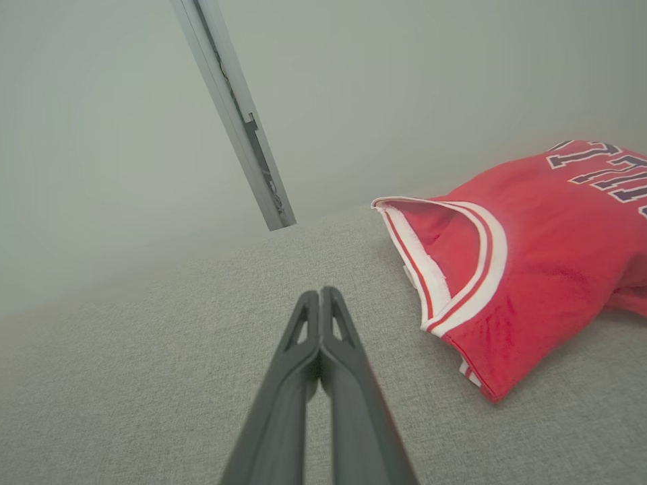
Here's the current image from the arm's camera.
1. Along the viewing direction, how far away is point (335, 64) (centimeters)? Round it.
Somewhere near 66 cm.
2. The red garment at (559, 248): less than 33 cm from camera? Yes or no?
Yes
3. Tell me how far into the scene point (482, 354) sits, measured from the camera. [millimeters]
Point (482, 354) sits about 192 mm away.
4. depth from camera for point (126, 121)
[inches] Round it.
It's about 27 in away.
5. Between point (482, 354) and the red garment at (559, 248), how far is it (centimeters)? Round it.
Close to 9 cm.
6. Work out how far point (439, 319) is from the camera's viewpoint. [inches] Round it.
9 in from the camera.
